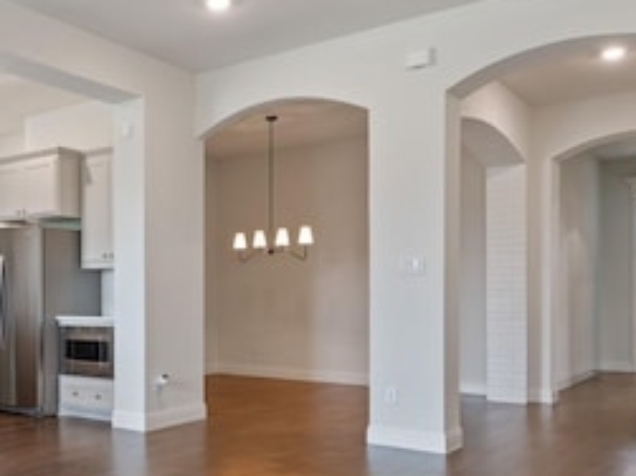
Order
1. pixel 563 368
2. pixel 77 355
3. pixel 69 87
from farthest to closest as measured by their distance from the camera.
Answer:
pixel 563 368, pixel 77 355, pixel 69 87

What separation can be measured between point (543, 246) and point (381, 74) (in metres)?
3.41

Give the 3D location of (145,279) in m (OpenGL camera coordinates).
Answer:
(-1.35, -0.32, -5.67)

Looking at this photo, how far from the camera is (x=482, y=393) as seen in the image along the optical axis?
8237 millimetres

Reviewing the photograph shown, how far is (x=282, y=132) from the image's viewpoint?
9.13 metres

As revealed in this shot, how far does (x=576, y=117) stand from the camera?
808 centimetres

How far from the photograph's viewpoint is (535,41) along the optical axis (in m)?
5.15

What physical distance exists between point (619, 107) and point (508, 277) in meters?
1.77

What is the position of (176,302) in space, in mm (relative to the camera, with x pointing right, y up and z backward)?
(-1171, -528, -5980)

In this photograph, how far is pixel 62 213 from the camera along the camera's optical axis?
21.9ft

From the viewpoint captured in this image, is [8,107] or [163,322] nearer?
[163,322]

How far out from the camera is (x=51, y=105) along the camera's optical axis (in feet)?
23.1

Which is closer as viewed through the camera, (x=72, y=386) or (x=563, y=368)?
(x=72, y=386)

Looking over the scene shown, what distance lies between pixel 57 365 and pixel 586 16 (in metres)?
4.69

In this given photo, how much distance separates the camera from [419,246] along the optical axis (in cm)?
542

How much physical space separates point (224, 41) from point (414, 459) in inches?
127

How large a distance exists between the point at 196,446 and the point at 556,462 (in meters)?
2.27

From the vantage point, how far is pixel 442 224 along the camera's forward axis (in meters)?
5.35

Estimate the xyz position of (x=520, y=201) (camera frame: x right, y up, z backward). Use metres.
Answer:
(1.85, 0.31, -8.02)

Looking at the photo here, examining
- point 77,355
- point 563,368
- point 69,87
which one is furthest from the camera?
point 563,368

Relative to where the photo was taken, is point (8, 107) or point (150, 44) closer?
point (150, 44)

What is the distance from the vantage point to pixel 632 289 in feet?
36.4

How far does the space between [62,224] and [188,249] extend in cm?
170
